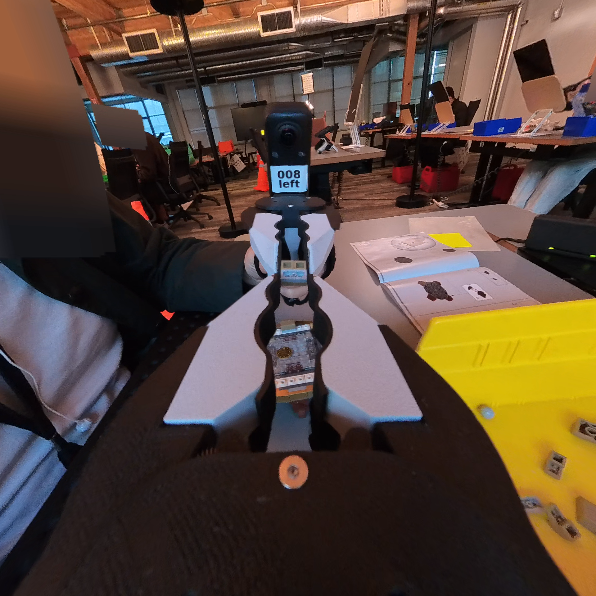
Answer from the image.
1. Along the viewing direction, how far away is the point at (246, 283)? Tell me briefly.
Looking through the camera, the point at (246, 283) is about 338 millimeters away.
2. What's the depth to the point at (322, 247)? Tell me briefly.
Relative to the camera, the point at (322, 247) sits at a depth of 178 millimeters.
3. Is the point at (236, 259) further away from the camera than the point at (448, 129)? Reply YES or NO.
NO.
